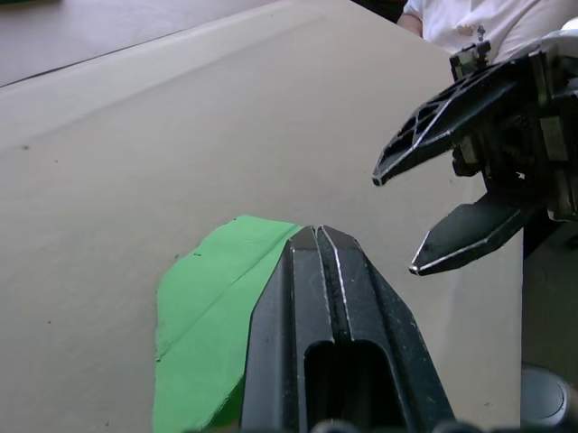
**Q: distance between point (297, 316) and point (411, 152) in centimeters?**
9.7

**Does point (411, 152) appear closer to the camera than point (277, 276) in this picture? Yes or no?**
no

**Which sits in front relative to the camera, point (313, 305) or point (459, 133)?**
point (313, 305)

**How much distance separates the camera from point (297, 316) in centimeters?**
6.1

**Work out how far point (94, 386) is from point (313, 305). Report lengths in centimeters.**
13.5

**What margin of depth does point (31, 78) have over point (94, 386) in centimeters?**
10.7

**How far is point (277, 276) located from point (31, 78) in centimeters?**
28.4

